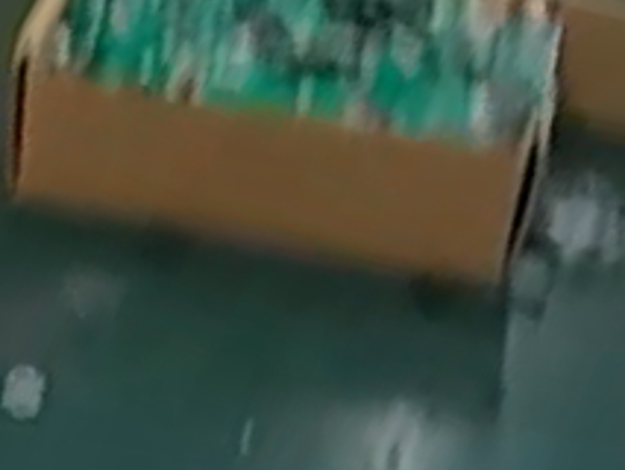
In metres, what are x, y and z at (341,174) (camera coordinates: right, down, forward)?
(0.009, -0.019, 0.597)

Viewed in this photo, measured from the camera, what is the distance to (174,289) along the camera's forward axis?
576 millimetres

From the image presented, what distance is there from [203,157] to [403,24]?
0.246 ft

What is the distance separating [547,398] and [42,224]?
6.56 inches

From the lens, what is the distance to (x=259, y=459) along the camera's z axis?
52.5 cm

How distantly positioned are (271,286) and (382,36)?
0.279ft

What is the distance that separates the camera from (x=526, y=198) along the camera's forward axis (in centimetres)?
59.9

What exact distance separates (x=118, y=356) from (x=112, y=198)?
0.259 feet

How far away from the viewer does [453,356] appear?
22.49 inches

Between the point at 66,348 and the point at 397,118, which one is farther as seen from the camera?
the point at 397,118

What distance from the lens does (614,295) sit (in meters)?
0.631

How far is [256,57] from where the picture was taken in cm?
59.9

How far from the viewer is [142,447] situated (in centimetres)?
52.1

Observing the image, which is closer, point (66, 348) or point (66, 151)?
point (66, 348)

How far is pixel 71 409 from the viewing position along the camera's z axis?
528mm

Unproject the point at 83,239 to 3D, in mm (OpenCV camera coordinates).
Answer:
(-72, 1, 599)

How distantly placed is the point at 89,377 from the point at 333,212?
102 mm

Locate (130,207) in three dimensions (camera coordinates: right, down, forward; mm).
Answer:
(-58, -9, 610)

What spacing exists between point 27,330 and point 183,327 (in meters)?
0.046

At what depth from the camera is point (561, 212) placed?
633mm

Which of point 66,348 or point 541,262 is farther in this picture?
point 541,262
